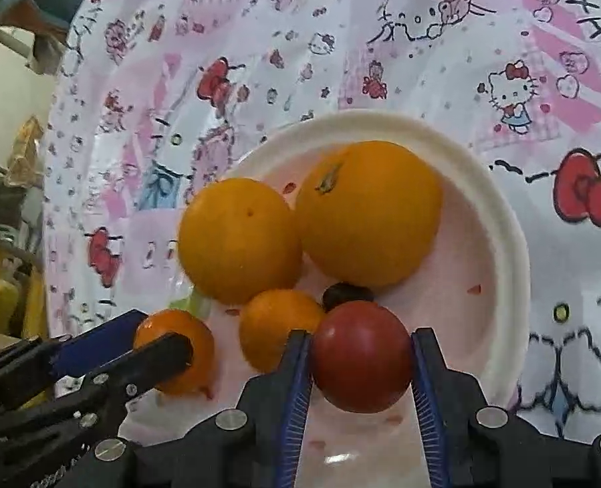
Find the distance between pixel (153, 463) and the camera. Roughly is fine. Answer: The depth is 7 centimeters.
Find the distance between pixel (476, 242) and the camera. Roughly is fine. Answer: The depth is 15 centimeters.
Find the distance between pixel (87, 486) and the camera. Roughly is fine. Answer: The depth is 6 centimeters.
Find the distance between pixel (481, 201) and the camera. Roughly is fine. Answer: The depth is 15 centimeters.
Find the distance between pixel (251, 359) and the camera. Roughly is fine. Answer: The depth is 18 centimeters.
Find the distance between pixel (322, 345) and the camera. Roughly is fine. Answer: The depth is 11 centimeters.
